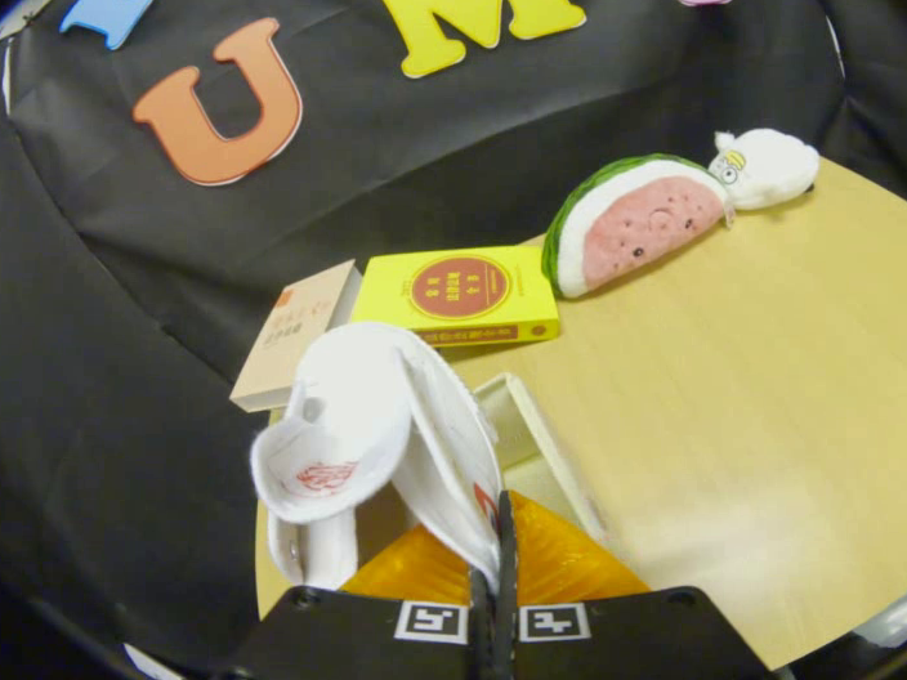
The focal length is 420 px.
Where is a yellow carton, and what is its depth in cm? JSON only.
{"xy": [470, 295], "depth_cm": 53.9}
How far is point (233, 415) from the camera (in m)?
0.764
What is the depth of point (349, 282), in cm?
61.8
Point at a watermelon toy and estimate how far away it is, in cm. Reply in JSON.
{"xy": [647, 202], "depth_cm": 50.8}
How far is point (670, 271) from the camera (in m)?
0.558
